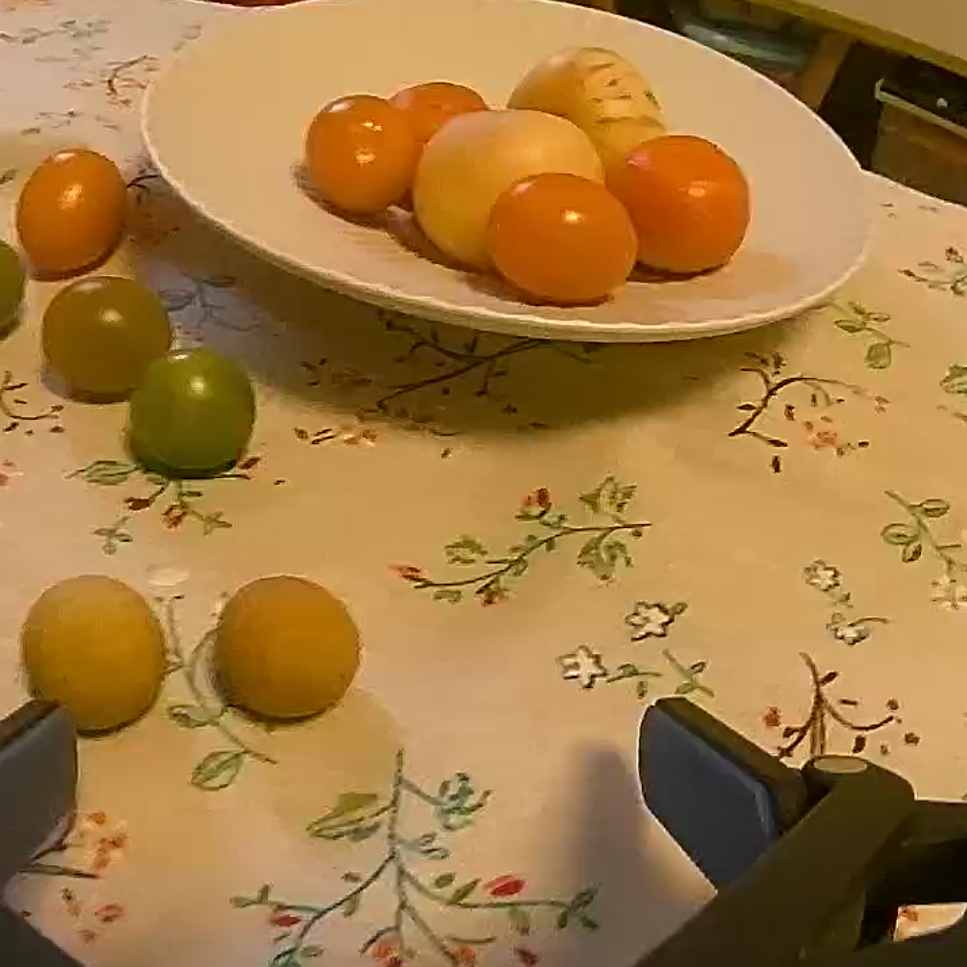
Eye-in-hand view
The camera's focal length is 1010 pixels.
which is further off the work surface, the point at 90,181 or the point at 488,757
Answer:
The point at 90,181.
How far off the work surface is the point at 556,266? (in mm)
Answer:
Approx. 34 mm.
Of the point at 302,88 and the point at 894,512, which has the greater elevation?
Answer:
The point at 302,88.
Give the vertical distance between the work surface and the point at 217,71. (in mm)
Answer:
Approx. 41 mm.
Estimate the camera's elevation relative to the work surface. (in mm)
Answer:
Approx. 151 mm.
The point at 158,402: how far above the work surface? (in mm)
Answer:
Approx. 15 mm.
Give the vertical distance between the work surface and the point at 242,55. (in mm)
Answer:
Approx. 41 mm.
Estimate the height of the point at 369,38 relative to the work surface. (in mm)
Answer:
Approx. 36 mm.
